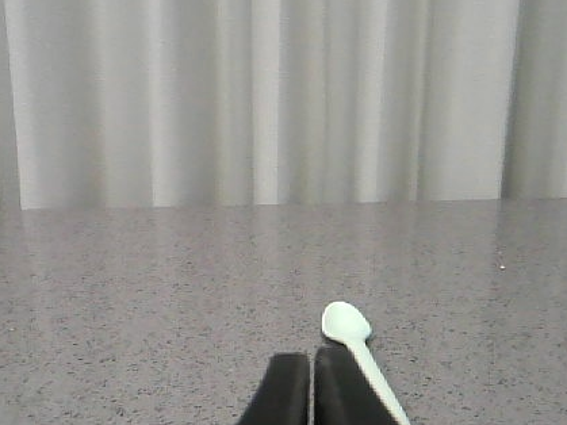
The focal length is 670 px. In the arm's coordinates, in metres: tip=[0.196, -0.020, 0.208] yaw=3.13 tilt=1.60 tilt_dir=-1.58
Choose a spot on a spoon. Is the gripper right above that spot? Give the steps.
Spoon: pixel (344, 325)
Spot straight below the gripper: below the picture
Gap right in the picture: about 0.032 m
Gap up in the picture: about 0.290 m
Picture right, in the arm's axes = (cos(yaw), sin(yaw)) = (cos(3.13), sin(3.13)) = (-1.000, 0.012)
Picture up, in the arm's axes = (-sin(yaw), cos(yaw)) = (-0.012, -1.000)
Move = gap right * picture right + gap up * picture up = 0.032 * (-1.000, 0.012) + 0.290 * (-0.012, -1.000) = (-0.035, -0.290) m
New position = tip + move = (0.196, -0.020) + (-0.035, -0.290) = (0.161, -0.310) m
Distance to move = sqrt((-0.035)^2 + (-0.290)^2) = 0.292 m
Lined up (within 0.02 m)? 0.292 >= 0.02, so no
